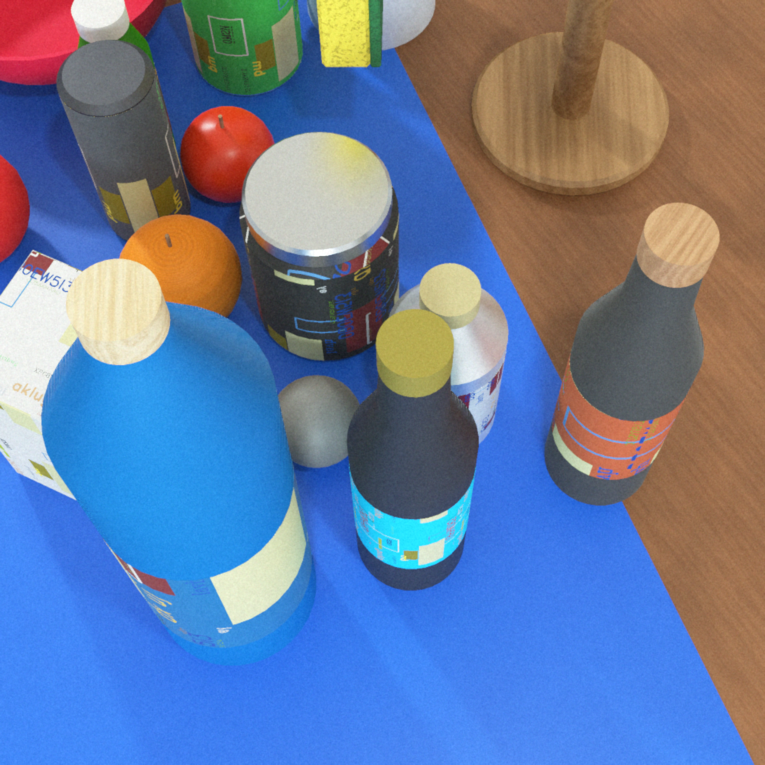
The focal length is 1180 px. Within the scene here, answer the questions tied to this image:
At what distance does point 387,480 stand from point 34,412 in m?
0.175

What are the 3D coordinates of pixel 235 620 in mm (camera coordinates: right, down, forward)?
(-69, 111, 555)

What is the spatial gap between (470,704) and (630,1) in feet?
1.654

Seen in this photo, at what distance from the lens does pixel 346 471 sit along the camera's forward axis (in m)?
0.680

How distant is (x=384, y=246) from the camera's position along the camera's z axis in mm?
630

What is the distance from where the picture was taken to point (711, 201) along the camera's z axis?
76.0 centimetres

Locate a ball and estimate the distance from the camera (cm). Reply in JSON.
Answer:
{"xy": [317, 419], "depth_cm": 64.0}

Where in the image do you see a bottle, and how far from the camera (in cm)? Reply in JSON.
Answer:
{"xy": [182, 463], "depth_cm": 41.2}

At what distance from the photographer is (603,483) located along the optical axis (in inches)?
25.16

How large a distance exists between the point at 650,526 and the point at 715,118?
0.295 metres

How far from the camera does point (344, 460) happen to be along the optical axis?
683 millimetres

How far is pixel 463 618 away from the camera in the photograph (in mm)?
641

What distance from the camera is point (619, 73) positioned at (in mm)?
789

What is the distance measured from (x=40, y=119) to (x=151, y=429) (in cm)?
46.5

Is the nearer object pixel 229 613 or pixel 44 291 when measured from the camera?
pixel 229 613

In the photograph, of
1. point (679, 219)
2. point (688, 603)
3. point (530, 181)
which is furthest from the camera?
point (530, 181)

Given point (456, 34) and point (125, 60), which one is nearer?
point (125, 60)

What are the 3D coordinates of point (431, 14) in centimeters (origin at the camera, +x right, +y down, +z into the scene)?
(3.4, -25.7, 82.7)

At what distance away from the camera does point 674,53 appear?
814 millimetres
